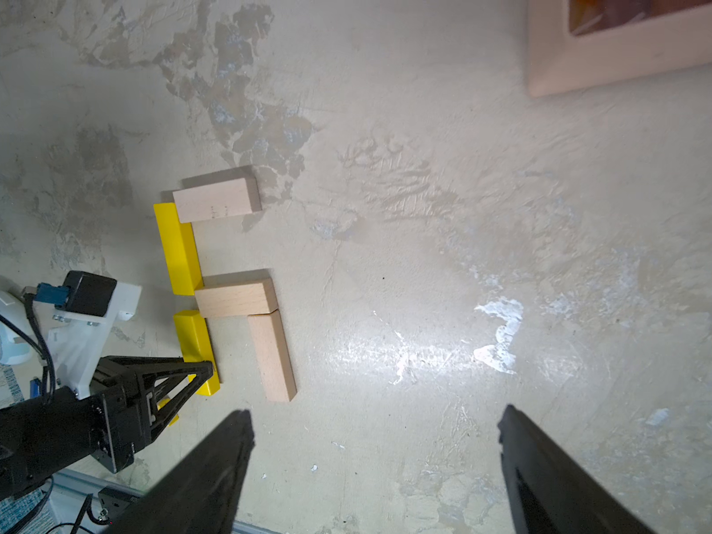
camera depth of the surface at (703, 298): 180 millimeters
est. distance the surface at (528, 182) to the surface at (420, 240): 85 millimeters
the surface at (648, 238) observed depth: 184 millimeters
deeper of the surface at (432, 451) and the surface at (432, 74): the surface at (432, 451)
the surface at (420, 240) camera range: 239 millimeters
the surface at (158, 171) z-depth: 321 millimeters
